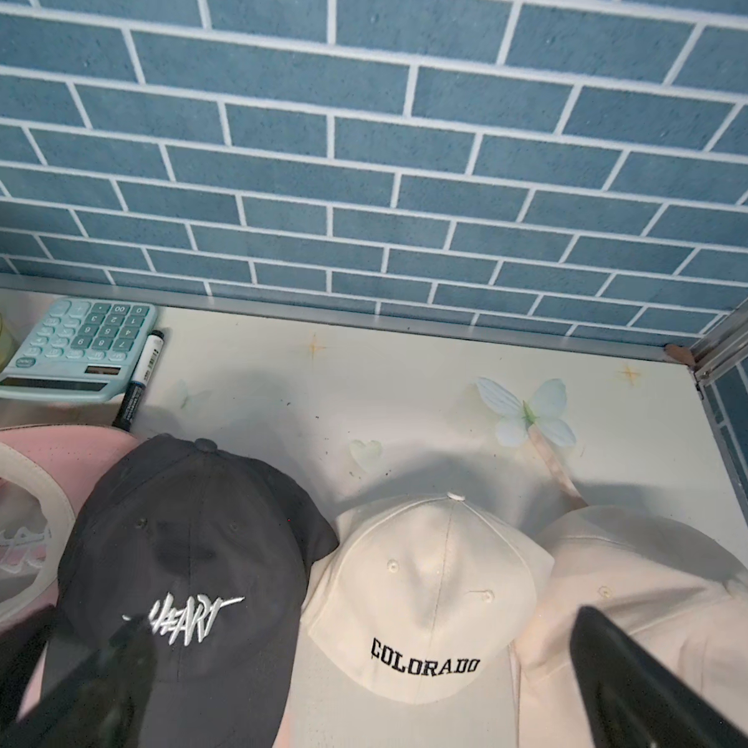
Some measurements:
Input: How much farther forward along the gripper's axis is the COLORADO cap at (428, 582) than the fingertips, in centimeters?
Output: 14.9 cm
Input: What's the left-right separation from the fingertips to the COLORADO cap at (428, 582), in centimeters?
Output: Right: 5.3 cm
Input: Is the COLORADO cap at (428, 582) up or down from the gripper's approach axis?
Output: Down
